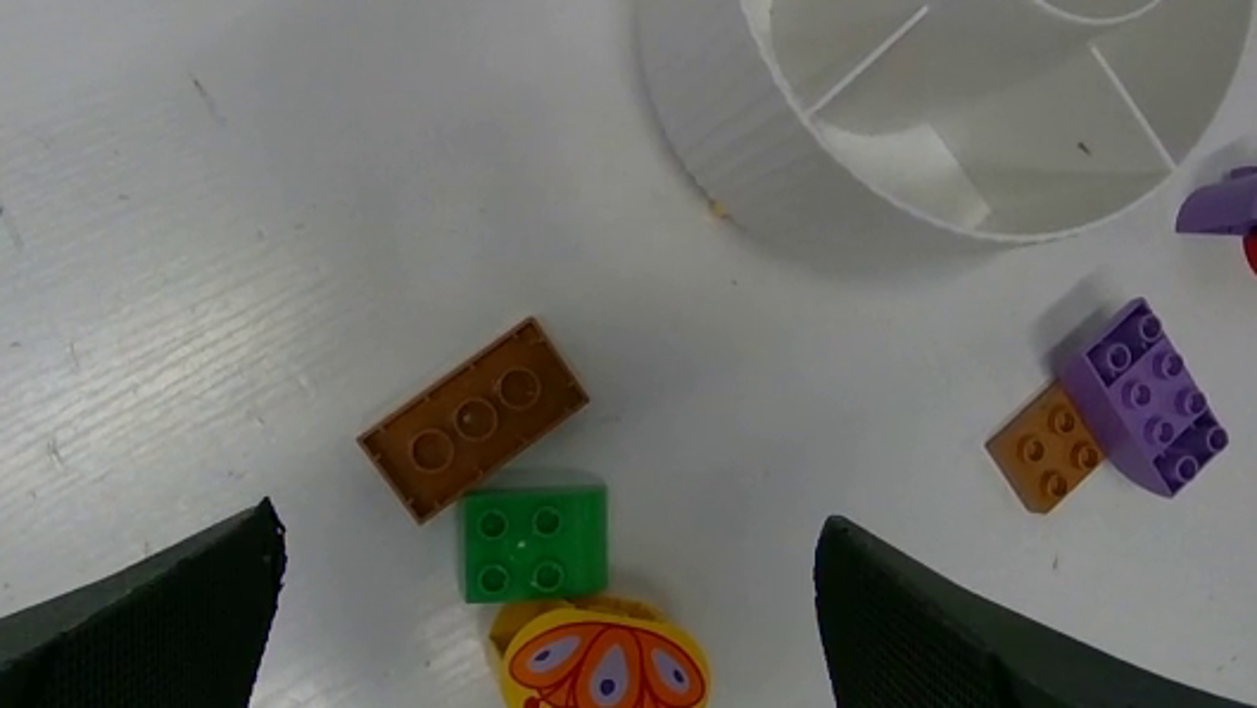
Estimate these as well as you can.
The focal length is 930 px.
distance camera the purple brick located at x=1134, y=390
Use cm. In this image, the depth of the purple brick located at x=1134, y=390 is roughly 30.6 centimetres.
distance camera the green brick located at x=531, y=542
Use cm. In this image, the depth of the green brick located at x=531, y=542 is roughly 27.4 centimetres.
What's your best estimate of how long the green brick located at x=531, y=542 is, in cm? End to end, the green brick located at x=531, y=542 spans about 4.5 centimetres.
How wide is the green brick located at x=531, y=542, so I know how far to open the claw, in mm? The green brick located at x=531, y=542 has a width of 32 millimetres.
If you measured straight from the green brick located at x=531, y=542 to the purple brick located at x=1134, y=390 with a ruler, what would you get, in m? The distance from the green brick located at x=531, y=542 to the purple brick located at x=1134, y=390 is 0.206 metres.
